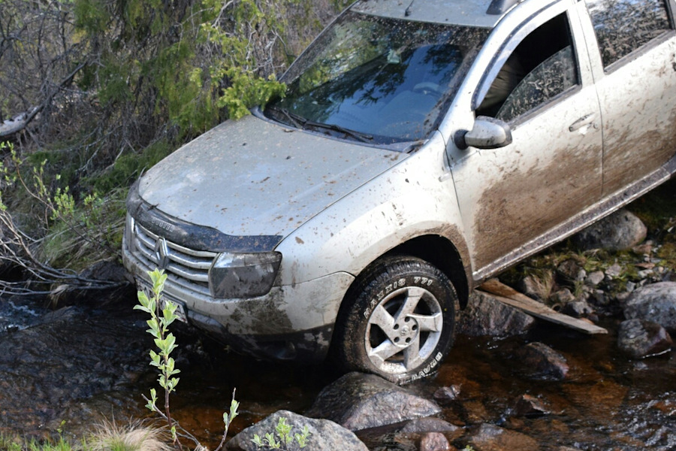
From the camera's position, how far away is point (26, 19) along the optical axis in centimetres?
911

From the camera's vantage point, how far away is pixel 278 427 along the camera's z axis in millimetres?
3982

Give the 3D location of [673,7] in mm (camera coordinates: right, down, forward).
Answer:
(2206, -1456, 6133)

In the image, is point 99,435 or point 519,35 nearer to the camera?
point 99,435

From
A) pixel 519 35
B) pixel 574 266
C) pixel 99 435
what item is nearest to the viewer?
pixel 99 435

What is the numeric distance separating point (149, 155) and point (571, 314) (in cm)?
392

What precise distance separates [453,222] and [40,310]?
3642 mm

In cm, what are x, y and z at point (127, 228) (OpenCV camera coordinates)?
(-138, 2, 548)

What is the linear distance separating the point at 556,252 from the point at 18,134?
5559mm

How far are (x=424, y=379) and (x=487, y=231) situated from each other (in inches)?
39.3

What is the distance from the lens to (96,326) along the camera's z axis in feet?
20.9

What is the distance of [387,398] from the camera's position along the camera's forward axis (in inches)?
198

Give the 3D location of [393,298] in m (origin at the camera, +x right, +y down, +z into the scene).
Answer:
(0.32, 0.44, 5.19)

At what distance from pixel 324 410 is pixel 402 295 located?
82 centimetres

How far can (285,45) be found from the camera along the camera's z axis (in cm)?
773

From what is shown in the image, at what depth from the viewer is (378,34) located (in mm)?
5981

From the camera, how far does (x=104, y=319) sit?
6.49 m

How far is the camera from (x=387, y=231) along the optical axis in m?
4.88

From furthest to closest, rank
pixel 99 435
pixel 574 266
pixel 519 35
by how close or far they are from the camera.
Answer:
pixel 574 266 > pixel 519 35 > pixel 99 435

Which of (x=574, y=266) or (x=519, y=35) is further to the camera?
(x=574, y=266)

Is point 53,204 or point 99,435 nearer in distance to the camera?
point 99,435

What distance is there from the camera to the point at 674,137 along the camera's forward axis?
632cm

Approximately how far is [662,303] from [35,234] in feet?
17.0
